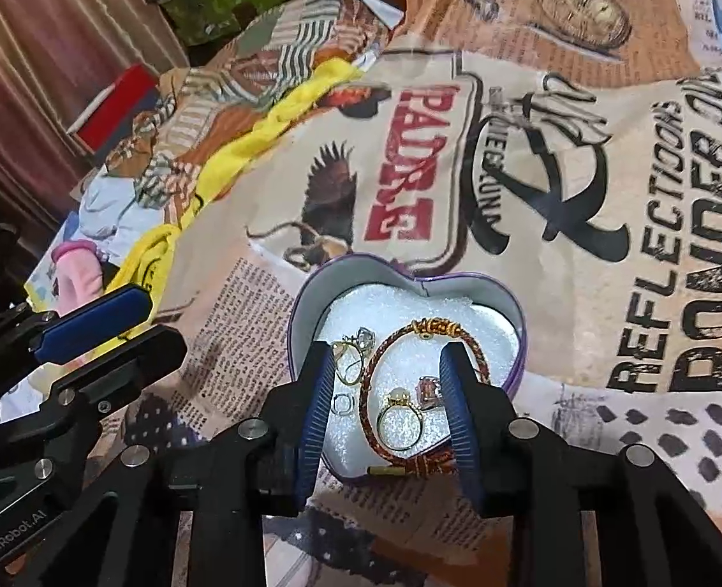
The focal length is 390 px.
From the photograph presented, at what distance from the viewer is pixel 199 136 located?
0.652 meters

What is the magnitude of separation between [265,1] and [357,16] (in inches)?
28.51

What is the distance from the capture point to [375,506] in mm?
154

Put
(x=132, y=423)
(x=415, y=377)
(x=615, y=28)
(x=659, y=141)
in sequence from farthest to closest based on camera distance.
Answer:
(x=615, y=28) > (x=132, y=423) > (x=659, y=141) > (x=415, y=377)

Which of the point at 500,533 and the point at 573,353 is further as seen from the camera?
the point at 573,353

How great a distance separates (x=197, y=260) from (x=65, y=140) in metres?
1.516

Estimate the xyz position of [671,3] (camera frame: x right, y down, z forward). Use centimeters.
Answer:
(43.9, -40.0, 30.7)

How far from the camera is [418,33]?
0.359m

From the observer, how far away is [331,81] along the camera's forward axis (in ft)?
1.394

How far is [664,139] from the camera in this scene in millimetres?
174

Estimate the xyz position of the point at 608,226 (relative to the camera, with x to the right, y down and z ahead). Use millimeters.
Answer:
(126, -32, 170)

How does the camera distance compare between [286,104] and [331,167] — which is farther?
[286,104]

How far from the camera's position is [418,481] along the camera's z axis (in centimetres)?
15.7

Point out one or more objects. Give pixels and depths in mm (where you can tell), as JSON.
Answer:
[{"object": "tin", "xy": [395, 277], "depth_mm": 181}, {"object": "red-and-gold bangle", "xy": [395, 341]}, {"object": "gold hoops", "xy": [348, 361]}]

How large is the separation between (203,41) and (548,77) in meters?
1.517

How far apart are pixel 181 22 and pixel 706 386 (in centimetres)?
179.8

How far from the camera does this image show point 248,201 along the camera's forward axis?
24.5 cm

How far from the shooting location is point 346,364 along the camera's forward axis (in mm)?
167
